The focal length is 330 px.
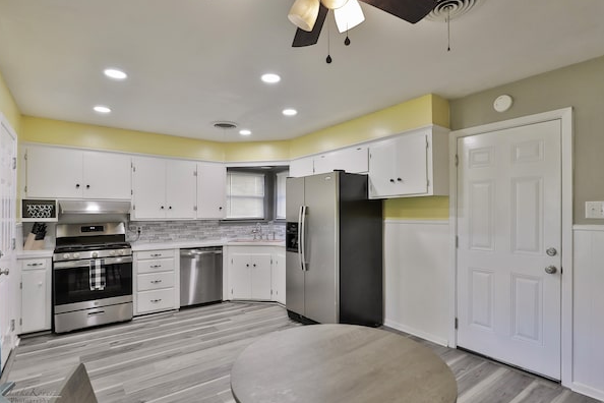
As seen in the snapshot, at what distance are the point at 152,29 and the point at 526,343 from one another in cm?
360

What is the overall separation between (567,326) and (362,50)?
254cm

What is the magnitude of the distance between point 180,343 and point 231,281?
58.8 inches

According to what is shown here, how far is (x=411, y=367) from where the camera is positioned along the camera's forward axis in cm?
131

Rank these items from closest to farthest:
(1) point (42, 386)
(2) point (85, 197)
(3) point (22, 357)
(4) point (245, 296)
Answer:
(1) point (42, 386), (3) point (22, 357), (2) point (85, 197), (4) point (245, 296)

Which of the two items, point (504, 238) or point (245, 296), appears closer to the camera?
point (504, 238)

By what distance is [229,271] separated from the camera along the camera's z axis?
4713 mm

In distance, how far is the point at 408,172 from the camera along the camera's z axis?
3.23 meters

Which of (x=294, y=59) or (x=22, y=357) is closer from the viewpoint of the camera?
(x=294, y=59)

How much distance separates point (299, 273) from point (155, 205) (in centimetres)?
219

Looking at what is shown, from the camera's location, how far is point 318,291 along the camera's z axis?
3621mm

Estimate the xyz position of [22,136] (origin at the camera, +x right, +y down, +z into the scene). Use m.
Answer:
(-3.10, -0.71, 3.64)

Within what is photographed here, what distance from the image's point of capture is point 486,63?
8.07ft

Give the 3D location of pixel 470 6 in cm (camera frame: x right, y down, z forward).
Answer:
(90, -104, 177)

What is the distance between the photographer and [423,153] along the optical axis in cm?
309

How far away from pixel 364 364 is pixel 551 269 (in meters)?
2.06

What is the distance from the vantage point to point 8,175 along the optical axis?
9.74 ft

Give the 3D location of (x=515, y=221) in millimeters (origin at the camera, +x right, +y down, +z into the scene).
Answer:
(1801, 170, 2761)

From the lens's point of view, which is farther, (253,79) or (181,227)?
(181,227)

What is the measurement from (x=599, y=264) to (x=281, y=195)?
13.3 feet

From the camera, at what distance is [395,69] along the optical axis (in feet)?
8.39

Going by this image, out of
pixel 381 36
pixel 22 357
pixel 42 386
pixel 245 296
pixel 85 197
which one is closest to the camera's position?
pixel 381 36

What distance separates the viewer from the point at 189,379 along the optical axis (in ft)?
8.49
